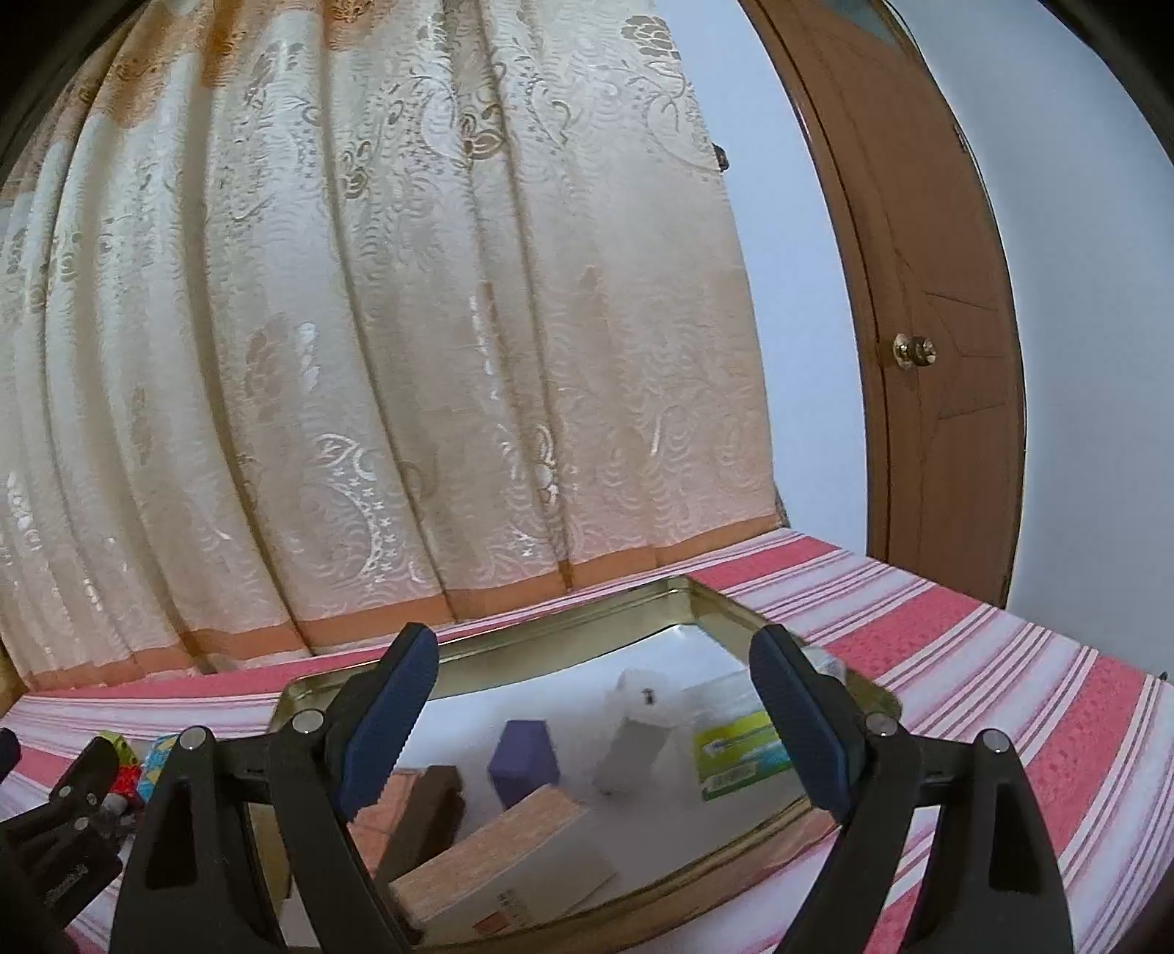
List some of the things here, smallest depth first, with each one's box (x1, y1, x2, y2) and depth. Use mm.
purple box: [489, 720, 560, 809], 171 mm
white box: [594, 669, 679, 795], 173 mm
gold rimmed tray: [255, 576, 900, 954], 296 mm

